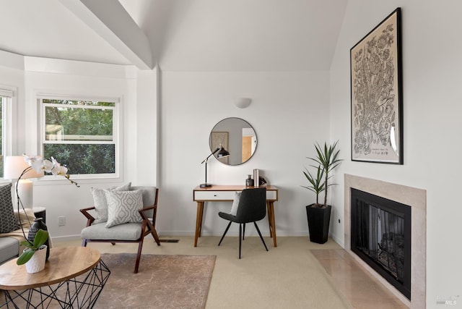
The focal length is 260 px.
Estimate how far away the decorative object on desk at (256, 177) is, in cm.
364.3
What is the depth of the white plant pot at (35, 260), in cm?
163.1
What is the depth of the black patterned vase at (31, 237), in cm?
177.1
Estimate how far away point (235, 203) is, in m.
3.14
